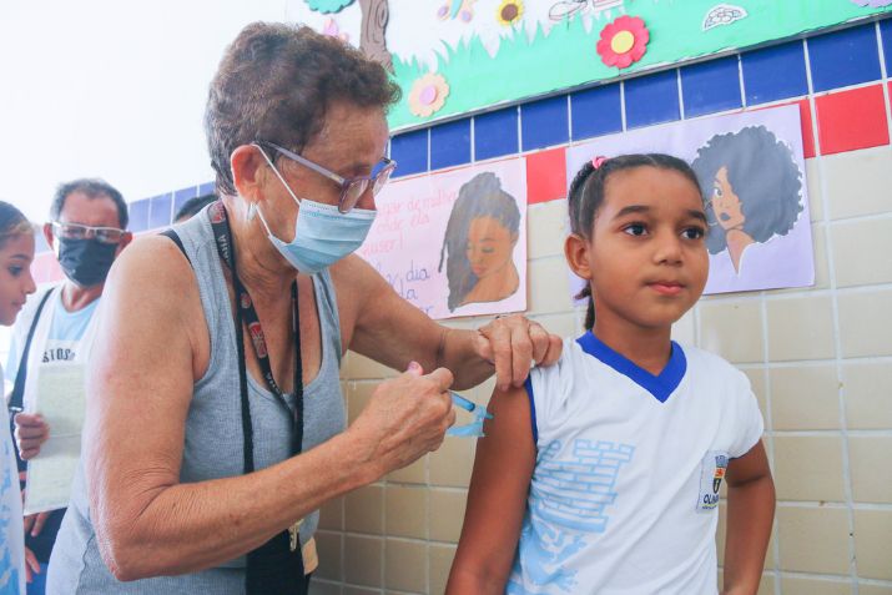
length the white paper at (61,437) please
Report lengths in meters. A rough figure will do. 0.26 meters
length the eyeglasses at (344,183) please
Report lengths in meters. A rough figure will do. 0.17 meters
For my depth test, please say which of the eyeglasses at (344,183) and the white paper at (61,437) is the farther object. The white paper
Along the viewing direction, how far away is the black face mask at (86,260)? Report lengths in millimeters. 1743 millimeters
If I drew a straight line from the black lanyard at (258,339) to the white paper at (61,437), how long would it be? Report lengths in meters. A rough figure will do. 0.66 meters
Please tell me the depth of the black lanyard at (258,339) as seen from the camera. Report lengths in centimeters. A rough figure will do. 103 centimeters
